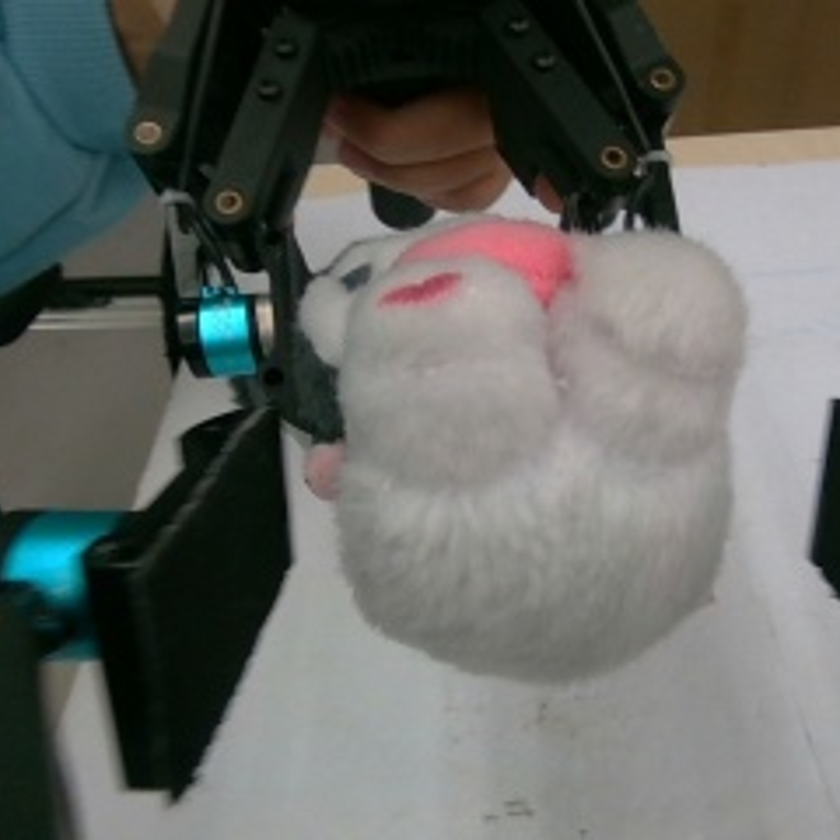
[INFO] the plush at <530, 344> range from camera: 3 inches
